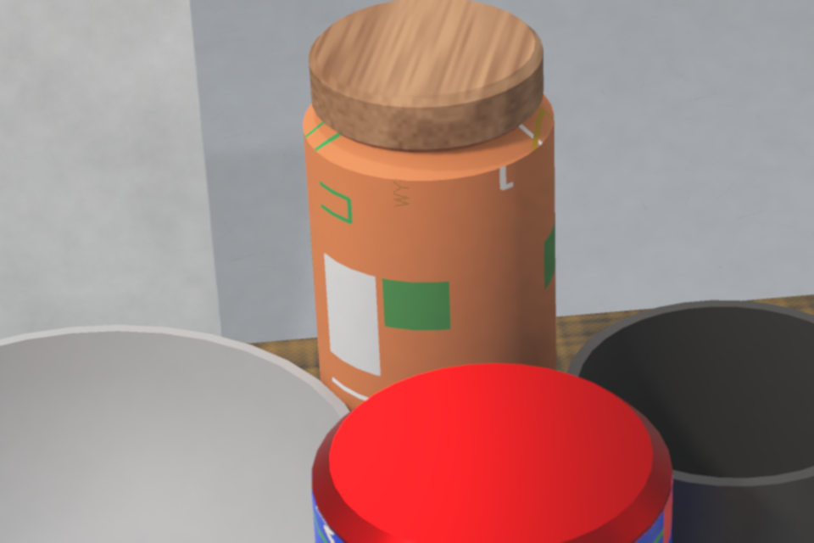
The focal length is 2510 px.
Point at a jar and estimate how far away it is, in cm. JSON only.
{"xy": [429, 194], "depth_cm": 58.7}
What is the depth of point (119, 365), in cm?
66.6
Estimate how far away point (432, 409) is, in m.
0.526
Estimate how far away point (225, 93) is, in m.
2.894
